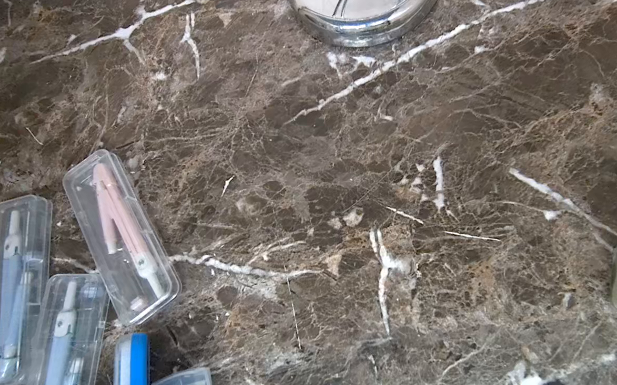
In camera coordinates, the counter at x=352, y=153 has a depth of 283 mm.
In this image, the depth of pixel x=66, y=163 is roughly 357 mm.
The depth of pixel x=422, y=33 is 297 mm.
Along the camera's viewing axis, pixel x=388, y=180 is 269 mm out.
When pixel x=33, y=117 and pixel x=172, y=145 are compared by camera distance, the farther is pixel x=33, y=117.
